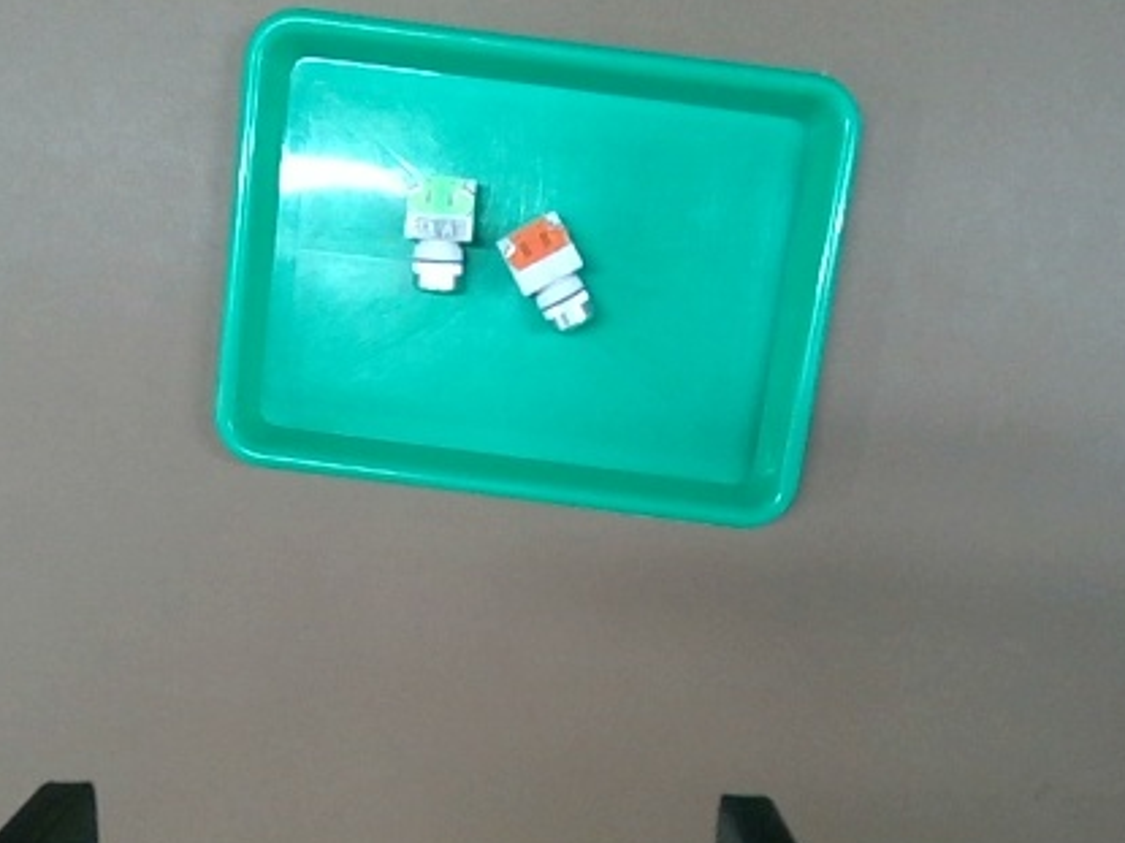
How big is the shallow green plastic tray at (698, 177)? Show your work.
Physical span ≈ 33.6 cm
Edge pixels: (234, 232), (828, 306)
Span in pixels = √((828 − 234)² + (306 − 232)²) = 599 px
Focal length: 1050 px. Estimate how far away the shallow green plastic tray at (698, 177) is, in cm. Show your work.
Distance from the camera = focal length × physical span / span in pixels = 1050 × 33.6 / 599 = 58.9 cm
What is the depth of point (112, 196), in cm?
60.7
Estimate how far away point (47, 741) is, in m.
0.669
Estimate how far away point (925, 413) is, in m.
0.620
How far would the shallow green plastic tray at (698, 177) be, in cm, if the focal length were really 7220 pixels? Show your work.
Distance from the camera = focal length × physical span / span in pixels = 7220 × 33.6 / 599 = 405.0 cm
